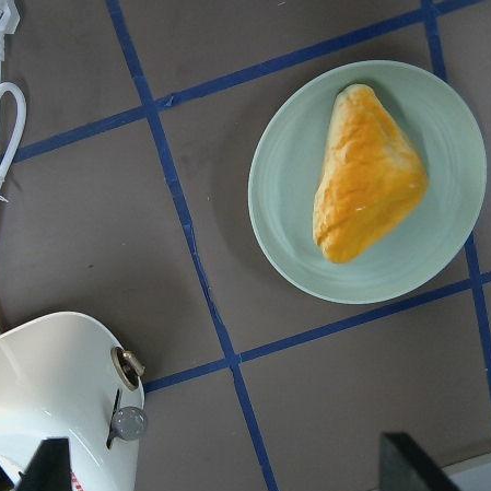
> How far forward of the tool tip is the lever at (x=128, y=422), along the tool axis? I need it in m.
0.174
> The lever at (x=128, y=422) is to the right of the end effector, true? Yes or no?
no
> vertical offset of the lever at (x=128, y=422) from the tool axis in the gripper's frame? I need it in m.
down: 0.069
